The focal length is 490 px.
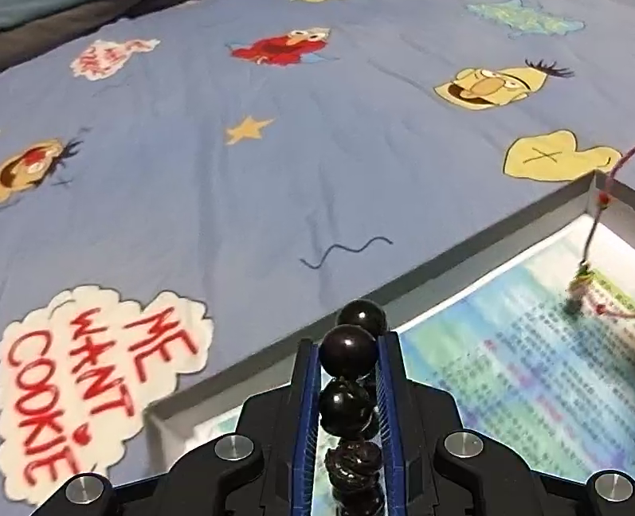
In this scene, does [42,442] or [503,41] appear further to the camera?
[503,41]

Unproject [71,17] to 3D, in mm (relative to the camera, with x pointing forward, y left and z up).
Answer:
(764, 475, 444)

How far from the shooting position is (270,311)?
28.1 centimetres

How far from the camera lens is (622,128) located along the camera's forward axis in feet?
1.174

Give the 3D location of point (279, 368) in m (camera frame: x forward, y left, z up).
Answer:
(0.232, 0.019, -0.053)

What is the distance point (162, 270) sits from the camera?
318 mm

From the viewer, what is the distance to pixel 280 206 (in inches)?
13.82

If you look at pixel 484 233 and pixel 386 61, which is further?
pixel 386 61

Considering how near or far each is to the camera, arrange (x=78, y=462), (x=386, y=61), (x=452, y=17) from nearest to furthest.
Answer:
(x=78, y=462) < (x=386, y=61) < (x=452, y=17)

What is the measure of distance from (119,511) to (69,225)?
1.171ft

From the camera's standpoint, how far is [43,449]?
0.225 m

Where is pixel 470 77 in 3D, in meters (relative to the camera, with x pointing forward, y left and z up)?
(0.460, -0.155, 0.184)

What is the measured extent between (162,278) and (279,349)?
122mm

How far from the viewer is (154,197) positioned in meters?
0.382

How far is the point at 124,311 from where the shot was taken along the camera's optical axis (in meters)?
0.294

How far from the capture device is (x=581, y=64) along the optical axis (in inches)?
17.86

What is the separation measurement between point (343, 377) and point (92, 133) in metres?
0.474

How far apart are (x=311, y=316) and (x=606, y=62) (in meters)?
0.453

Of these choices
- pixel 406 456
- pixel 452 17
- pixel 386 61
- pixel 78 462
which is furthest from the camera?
pixel 452 17

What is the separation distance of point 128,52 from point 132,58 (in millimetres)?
34

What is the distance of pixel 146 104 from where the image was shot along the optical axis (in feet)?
1.693

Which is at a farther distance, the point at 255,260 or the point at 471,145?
the point at 471,145

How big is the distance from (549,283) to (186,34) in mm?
657
